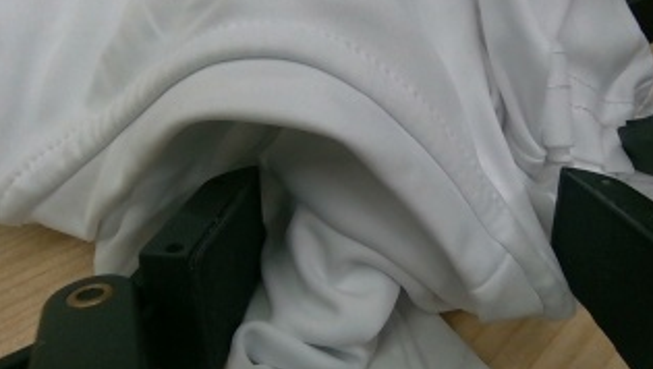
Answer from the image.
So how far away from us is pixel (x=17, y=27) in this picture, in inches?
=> It's 3.8 inches away.
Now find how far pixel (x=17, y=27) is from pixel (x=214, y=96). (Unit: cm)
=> roughly 5.5 centimeters
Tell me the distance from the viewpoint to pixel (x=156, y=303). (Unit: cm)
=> 7.0 centimeters or so.
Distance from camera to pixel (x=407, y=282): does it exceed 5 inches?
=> No.
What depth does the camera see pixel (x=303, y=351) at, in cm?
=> Looks like 8.5 centimeters.
